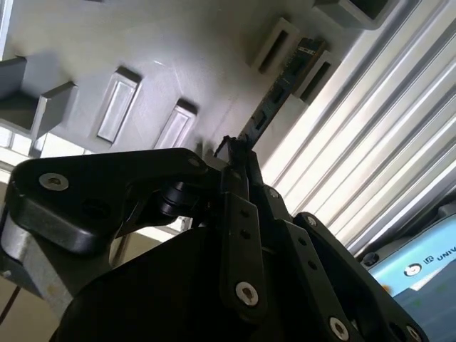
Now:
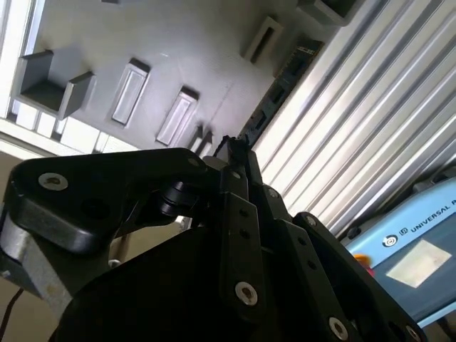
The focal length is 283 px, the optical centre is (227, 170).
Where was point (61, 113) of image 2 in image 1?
[34, 131]
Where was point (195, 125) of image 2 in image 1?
[194, 142]
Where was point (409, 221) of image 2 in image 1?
[435, 248]
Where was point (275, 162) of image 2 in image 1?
[284, 182]
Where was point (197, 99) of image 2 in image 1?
[196, 113]
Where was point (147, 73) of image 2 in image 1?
[137, 83]
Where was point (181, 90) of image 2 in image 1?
[177, 104]
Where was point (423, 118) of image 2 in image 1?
[453, 133]
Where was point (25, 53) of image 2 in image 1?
out of view
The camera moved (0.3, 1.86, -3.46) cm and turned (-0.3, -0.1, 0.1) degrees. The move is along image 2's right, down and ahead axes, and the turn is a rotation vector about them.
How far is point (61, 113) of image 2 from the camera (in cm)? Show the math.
Match in image 1: (34, 131)
Lens distortion: small
With the camera's turn undone = (34, 131) rotated by (0.3, 0.1, -0.1) degrees = (35, 130)
Parallax in x = 35 − 61 = -26 px
Pixels from centre = 35 − 227 = -192 px
Depth = (focal length × move right − pixels from centre × move ahead) / parallax = (283 × 0.3 − (-192) × (-3.46)) / (-26) = (84.9 − 664.32) / (-26) = -579.42 / (-26) = 22.3 cm
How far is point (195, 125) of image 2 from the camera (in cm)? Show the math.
Match in image 1: (194, 142)
Lens distortion: small
With the camera's turn undone = (194, 142) rotated by (0.3, 0.1, -0.1) degrees = (194, 141)
Parallax in y = 141 − 125 = 16 px
Pixels from centre = 141 − 170 = -29 px
Depth = (focal length × move down − pixels from centre × move ahead) / parallax = (283 × 1.86 − (-29) × (-3.46)) / 16 = (526.38 − 100.34) / 16 = 426.04 / 16 = 26.6 cm
